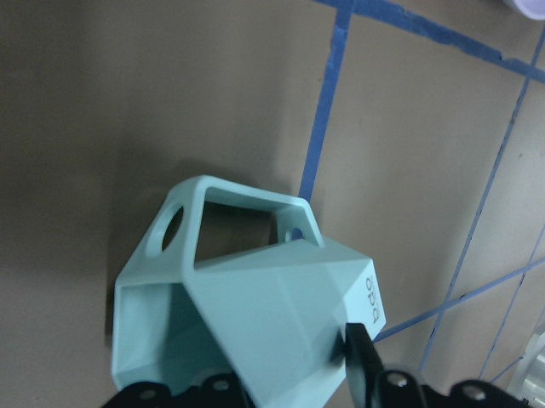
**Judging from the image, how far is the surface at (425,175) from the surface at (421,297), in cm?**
Around 13.7 cm

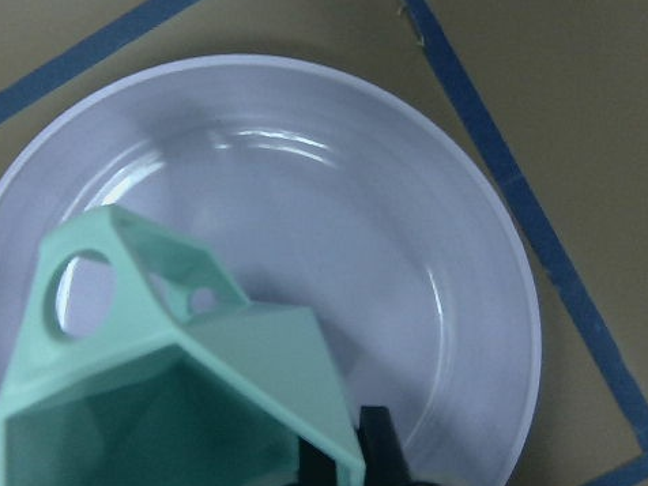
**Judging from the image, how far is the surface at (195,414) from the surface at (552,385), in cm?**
Around 13.3 cm

